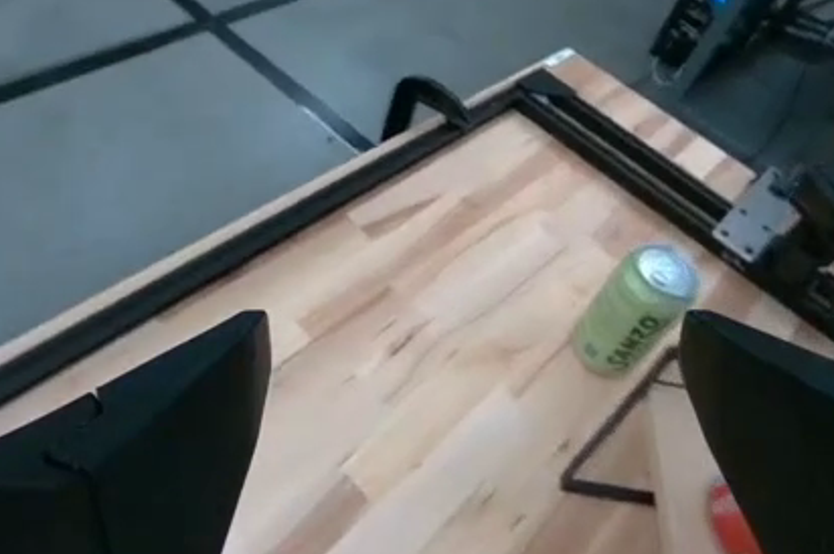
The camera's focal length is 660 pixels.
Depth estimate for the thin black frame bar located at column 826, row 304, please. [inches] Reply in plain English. Roughly 27.8 in from the viewpoint.
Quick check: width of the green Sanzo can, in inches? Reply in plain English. Around 2.4 in, I'd say.
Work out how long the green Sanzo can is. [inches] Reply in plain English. Estimated 5.1 in.
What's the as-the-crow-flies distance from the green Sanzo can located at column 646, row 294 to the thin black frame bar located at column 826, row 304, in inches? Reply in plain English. Approximately 12.5 in.
